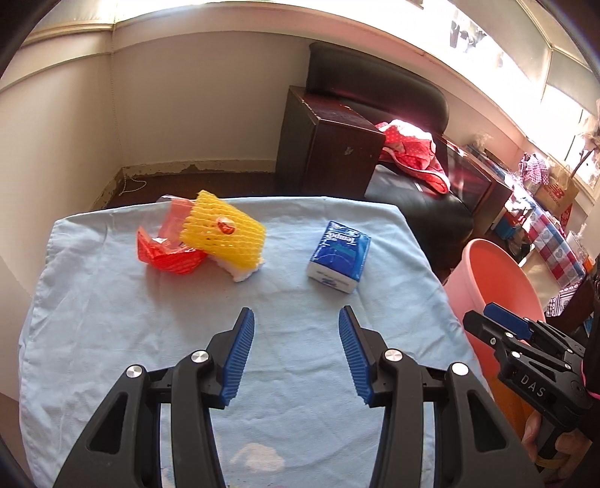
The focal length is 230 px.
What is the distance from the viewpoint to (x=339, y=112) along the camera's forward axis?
56.7 cm

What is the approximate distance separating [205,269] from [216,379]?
0.553 ft

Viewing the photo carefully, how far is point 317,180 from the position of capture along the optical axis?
1.865 feet

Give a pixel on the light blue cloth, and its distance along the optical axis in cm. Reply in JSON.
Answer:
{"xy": [188, 337], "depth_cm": 17.3}

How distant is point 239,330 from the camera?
0.311 feet

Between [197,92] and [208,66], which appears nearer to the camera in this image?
[208,66]

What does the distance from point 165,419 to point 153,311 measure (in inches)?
3.90

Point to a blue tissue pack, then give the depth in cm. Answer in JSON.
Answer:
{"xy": [339, 256], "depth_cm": 23.0}

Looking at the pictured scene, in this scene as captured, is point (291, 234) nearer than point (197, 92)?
Yes

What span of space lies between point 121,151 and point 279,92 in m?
0.946

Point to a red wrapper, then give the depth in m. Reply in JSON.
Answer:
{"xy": [168, 255], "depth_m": 0.182}

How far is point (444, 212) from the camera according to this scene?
0.711 meters

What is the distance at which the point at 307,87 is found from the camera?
2.650 ft

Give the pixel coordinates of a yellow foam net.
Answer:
(222, 234)

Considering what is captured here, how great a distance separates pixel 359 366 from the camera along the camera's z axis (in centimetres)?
7.9

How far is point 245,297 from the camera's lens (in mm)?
212

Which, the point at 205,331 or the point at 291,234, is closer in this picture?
the point at 205,331

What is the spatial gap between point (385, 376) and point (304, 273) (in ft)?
0.587

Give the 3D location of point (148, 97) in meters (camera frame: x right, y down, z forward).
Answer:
(-0.749, -0.791, 0.778)

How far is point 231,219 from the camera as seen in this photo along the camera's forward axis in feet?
0.672

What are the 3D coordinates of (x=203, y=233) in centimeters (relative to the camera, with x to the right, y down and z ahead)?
(-7.9, -1.8, 18.3)
